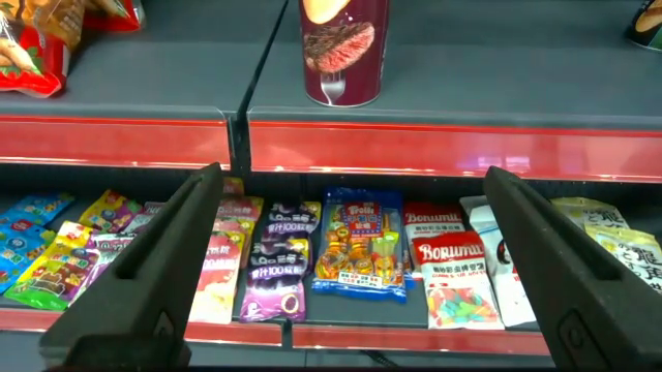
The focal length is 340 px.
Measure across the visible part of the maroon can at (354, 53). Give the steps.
Actual span ≈ 6.0 cm
Opposite edges: (303, 53), (383, 53)
Apparent span = 383 - 303 = 80 px
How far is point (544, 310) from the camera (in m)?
0.094
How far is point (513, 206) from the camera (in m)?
0.109
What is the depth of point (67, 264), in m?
0.657
